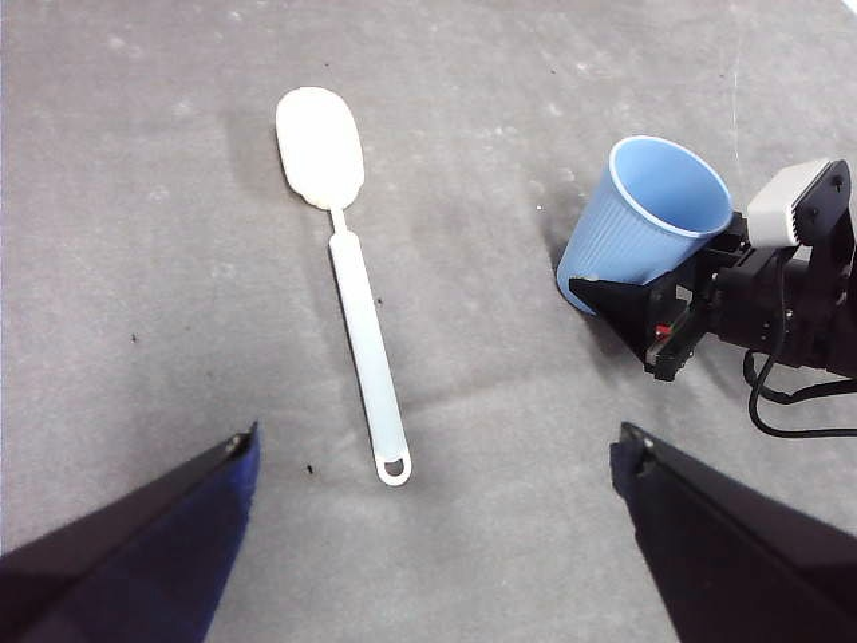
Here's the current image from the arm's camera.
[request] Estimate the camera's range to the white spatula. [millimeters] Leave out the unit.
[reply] 408
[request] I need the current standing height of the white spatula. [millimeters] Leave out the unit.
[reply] 51
